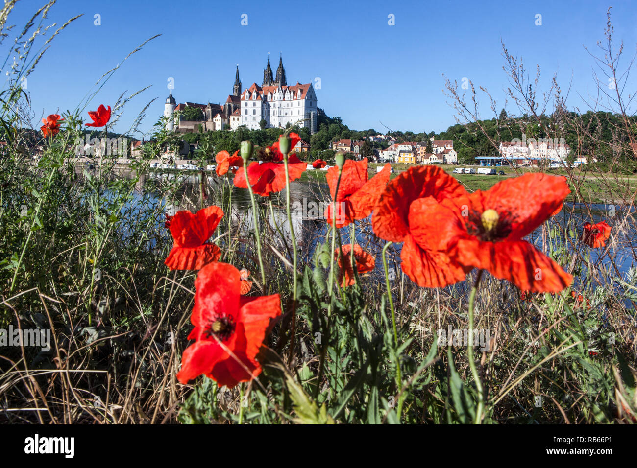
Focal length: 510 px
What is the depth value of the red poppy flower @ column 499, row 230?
around 0.265m

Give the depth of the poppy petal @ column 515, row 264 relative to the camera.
around 0.245m

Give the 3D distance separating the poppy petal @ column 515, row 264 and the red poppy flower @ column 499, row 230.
around 0.026m

